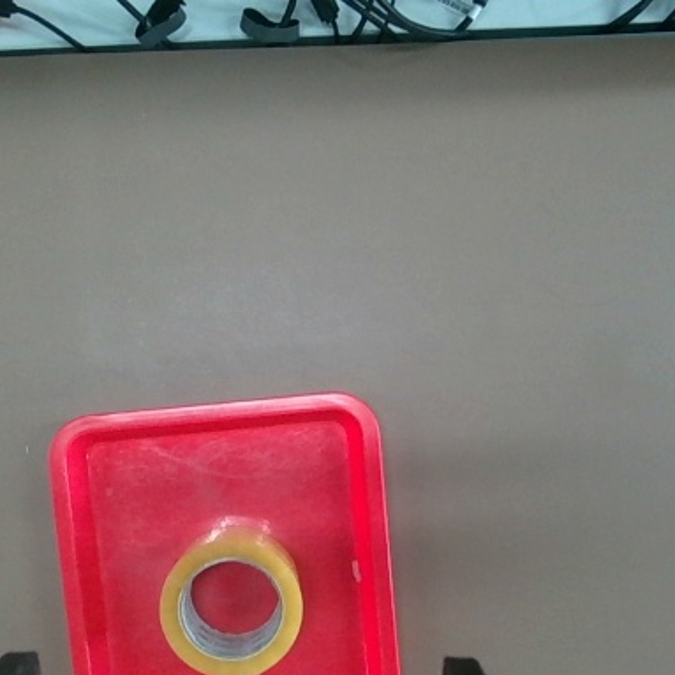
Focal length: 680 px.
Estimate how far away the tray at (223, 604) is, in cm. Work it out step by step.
Physical size ≈ 26.6 cm
Edge pixels: (68, 620), (391, 588)
Apparent size = √((391 - 68)² + (620 - 588)²) = 325 px
Distance from the camera = focal length · physical size / apparent size = 680 · 26.6 / 325 = 55.7 cm
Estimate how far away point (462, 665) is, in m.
0.139
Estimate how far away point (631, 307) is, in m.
0.576
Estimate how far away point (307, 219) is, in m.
0.567
